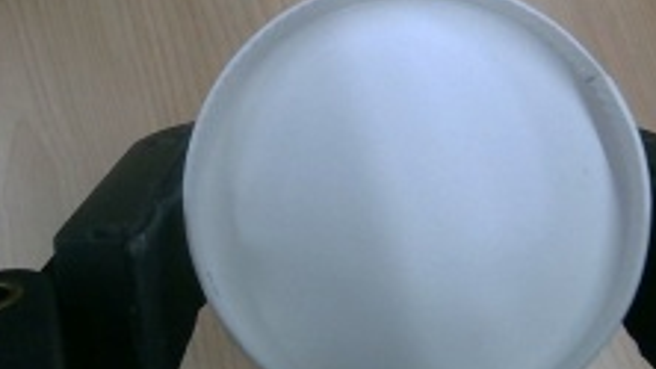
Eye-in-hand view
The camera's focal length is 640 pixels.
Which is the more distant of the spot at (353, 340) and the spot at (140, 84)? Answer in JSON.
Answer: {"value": "spot at (140, 84)"}
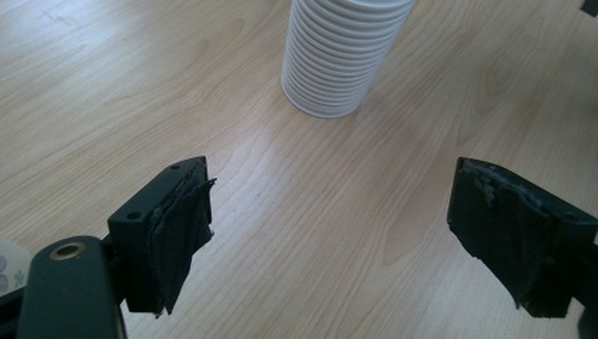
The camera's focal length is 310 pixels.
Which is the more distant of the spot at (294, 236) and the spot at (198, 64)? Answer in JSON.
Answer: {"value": "spot at (198, 64)"}
